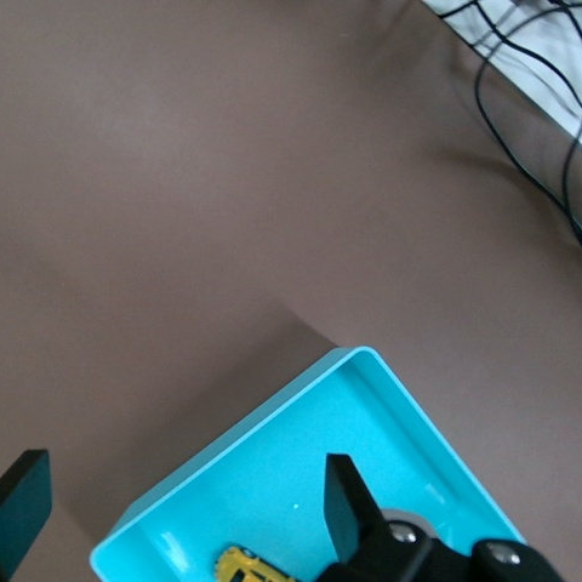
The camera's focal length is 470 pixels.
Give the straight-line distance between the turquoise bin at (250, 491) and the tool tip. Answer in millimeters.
391 mm.
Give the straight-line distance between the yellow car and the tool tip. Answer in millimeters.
398 mm.
